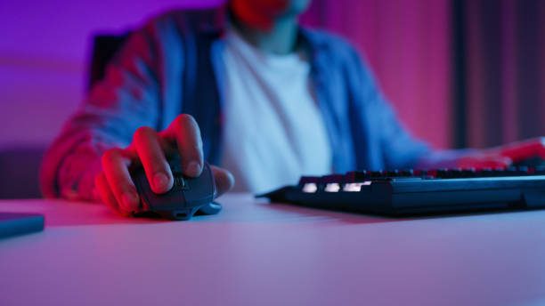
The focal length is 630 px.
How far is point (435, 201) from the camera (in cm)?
60.1
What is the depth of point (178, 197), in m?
0.592
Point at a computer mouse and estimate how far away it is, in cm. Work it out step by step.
Pixel: (179, 194)
Edge pixels: (138, 192), (215, 194)
Apparent size = √((215 − 138)² + (194 − 192)²) = 77 px
Real size ≈ 7.3 cm
Distance = focal length × real size ÷ apparent size = 630 × 7.3 ÷ 77 = 59.7 cm
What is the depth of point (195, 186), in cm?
59.9
